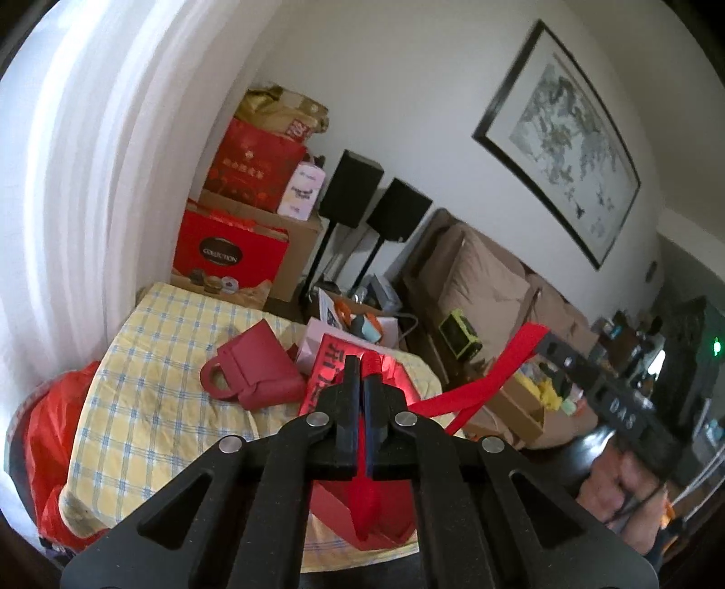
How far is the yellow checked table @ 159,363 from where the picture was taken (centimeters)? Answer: Estimated at 29.7 centimeters.
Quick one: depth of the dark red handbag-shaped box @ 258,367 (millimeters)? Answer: The depth is 325 millimeters.
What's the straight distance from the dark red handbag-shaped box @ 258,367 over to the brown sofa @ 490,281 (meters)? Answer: I get 1.073 meters.
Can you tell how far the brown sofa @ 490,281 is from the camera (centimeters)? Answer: 113.2 centimeters from the camera.
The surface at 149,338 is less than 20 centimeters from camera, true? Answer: No.
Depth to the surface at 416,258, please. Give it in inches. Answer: Looks like 50.9 inches.
